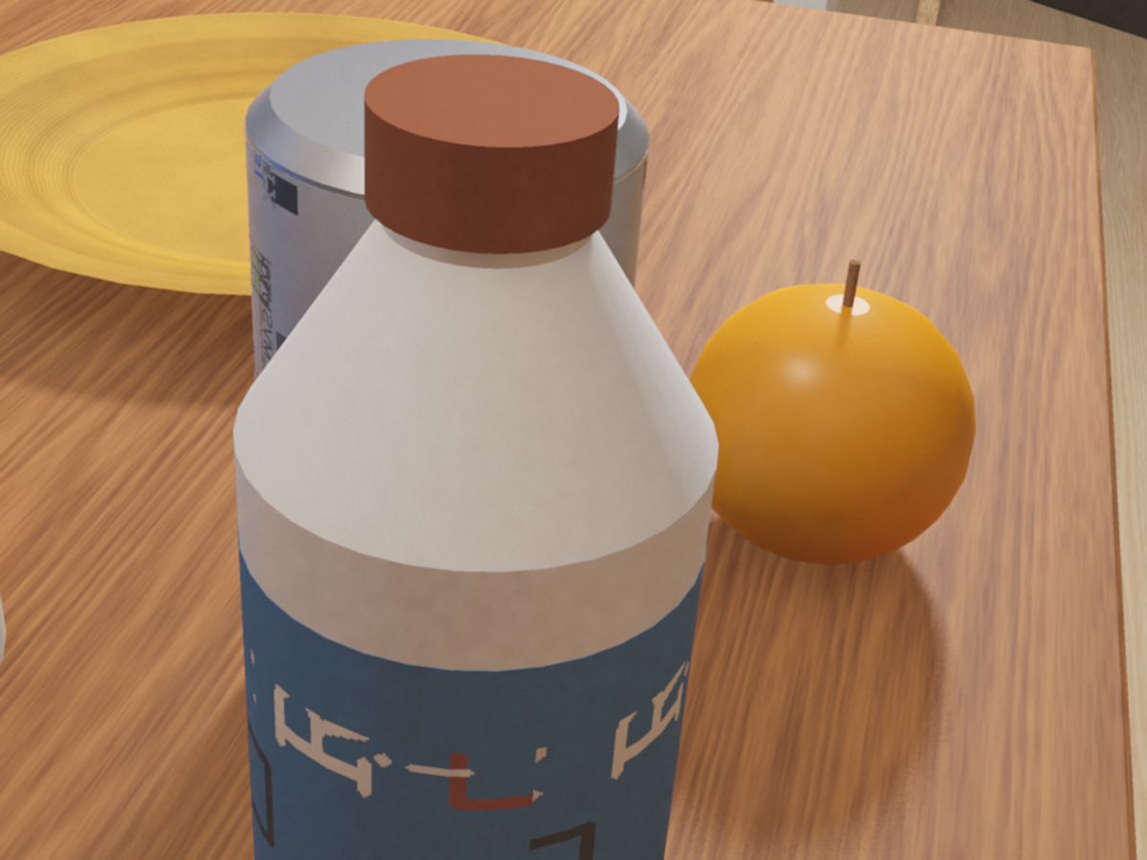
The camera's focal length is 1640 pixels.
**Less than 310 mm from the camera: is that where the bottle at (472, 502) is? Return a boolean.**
True

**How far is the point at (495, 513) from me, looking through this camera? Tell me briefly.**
The camera is 190 mm from the point at (495, 513).

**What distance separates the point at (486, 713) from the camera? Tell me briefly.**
Roughly 202 mm from the viewpoint.

